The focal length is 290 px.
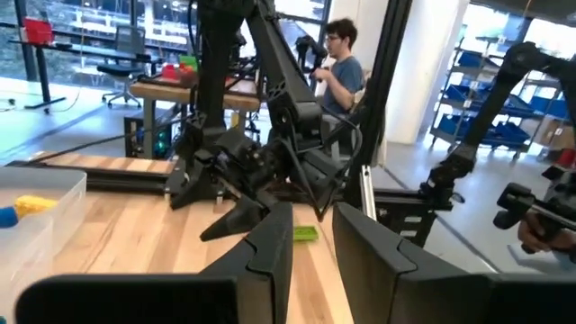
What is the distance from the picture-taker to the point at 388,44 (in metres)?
0.573

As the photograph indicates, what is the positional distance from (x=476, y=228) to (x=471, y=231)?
4.36 inches

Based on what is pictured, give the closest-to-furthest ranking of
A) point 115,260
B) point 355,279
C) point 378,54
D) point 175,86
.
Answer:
1. point 355,279
2. point 115,260
3. point 378,54
4. point 175,86

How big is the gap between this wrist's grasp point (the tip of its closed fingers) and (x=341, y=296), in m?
0.373

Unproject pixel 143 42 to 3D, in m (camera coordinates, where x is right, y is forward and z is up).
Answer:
(-1.827, 3.609, 1.524)

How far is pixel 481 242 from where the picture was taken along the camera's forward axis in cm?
227.3

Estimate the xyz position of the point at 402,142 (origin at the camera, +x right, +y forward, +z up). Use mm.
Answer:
(1664, 4289, 326)

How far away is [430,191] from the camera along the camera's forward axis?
75.2cm

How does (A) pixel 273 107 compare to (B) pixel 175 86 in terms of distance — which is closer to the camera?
(A) pixel 273 107

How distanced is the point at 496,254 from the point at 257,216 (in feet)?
8.033

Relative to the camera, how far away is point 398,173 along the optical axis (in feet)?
10.670

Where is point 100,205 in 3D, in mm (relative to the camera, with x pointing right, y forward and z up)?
(-361, 550, -78)

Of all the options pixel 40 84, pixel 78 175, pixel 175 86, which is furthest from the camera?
pixel 40 84

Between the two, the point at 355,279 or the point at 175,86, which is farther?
the point at 175,86

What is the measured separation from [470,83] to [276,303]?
4681mm

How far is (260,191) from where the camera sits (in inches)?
15.69

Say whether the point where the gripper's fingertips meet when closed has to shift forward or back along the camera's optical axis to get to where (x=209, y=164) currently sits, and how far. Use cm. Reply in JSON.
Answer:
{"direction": "forward", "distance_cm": 33.4}

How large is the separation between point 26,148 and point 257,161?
10.083 feet

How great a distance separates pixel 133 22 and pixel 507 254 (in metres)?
4.577

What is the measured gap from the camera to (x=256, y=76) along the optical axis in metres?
2.431

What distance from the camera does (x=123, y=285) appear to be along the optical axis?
0.035m

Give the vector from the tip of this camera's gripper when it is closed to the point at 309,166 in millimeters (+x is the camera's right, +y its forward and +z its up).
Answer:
(18, 320, 16)

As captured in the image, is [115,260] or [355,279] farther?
[115,260]

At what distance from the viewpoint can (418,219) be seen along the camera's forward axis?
0.739 metres

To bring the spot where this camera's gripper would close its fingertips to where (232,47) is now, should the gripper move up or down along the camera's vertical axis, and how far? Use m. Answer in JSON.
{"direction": "up", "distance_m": 0.232}

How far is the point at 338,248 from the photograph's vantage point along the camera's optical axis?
0.315 ft

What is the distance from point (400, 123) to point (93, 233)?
421.2cm
